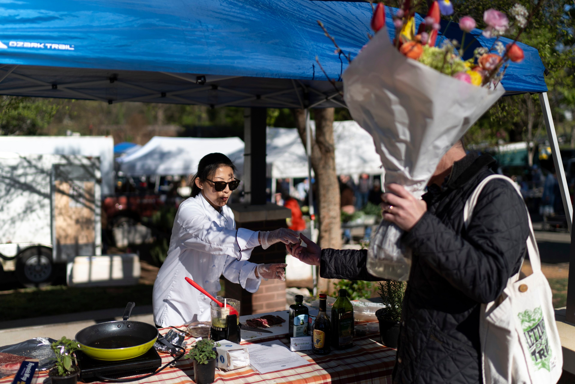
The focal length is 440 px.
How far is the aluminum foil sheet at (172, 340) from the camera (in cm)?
238.9
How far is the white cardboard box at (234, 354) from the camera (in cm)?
214.6
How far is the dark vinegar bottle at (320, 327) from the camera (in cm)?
232.4
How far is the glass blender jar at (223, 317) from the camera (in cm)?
240.4
